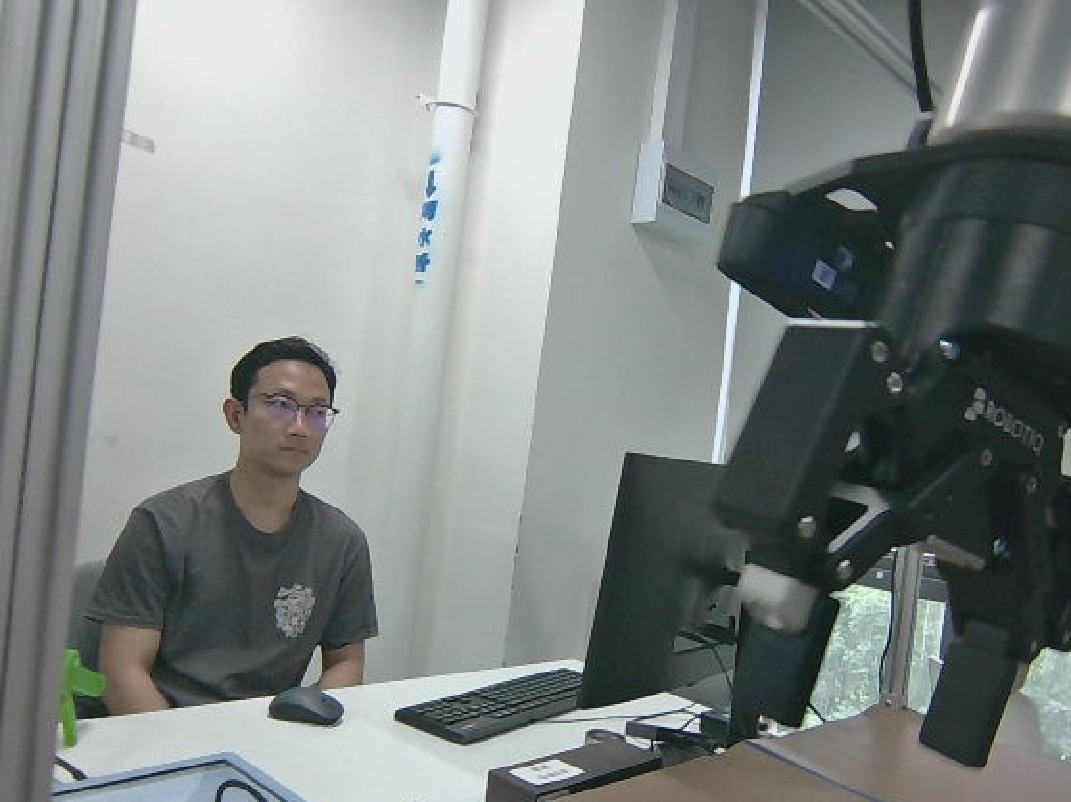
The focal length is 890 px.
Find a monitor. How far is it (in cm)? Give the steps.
Pixel: (663, 634)
Endpoints: (654, 691), (685, 461)
Size in the image = √((685 − 654)² + (691 − 461)²) = 232 px
Actual size ≈ 30.8 cm
Depth = focal length × actual size / size in the image = 890 × 30.8 / 232 = 118.2 cm
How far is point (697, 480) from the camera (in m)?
1.180
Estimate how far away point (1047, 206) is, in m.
0.228
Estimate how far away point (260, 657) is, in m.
1.607
